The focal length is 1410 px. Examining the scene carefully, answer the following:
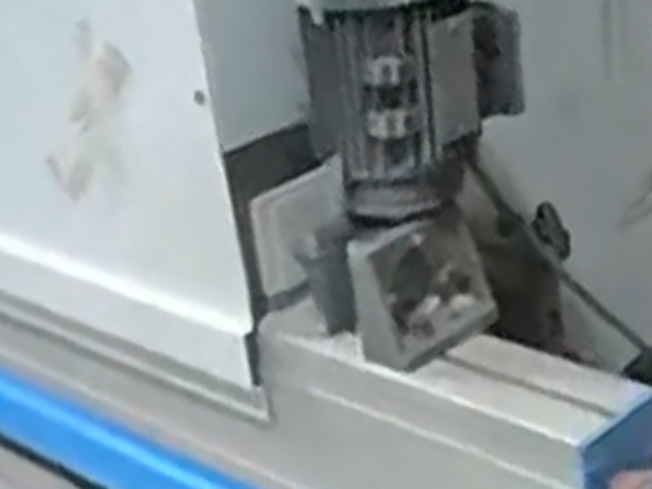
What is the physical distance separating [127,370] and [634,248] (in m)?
0.49

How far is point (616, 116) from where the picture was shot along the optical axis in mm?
1245

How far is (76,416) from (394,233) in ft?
1.46

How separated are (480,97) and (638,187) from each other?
39.0 centimetres

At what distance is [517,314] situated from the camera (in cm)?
103.9

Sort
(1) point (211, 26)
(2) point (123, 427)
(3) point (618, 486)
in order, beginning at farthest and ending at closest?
(2) point (123, 427) → (1) point (211, 26) → (3) point (618, 486)

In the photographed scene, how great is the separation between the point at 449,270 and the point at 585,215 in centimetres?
34.5

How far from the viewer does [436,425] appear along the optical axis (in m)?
0.93

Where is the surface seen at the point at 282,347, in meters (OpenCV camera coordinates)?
(-0.030, 0.072, 0.996)

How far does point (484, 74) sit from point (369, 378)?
216 mm

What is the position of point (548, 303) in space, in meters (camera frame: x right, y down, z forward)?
(0.167, 0.044, 1.049)

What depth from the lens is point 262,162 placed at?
99.0 centimetres

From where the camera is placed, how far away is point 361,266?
0.91m

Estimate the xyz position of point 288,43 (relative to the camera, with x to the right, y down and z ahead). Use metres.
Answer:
(-0.024, -0.132, 0.935)

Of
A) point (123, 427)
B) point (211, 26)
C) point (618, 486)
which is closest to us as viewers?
point (618, 486)

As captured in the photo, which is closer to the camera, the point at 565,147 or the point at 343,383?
the point at 343,383

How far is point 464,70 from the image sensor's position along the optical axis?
902 millimetres

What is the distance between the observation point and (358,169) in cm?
91.8

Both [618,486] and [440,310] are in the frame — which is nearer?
[618,486]

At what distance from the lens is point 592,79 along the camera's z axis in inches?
47.70

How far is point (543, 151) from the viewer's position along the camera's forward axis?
1.21m

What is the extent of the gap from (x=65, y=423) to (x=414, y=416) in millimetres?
442
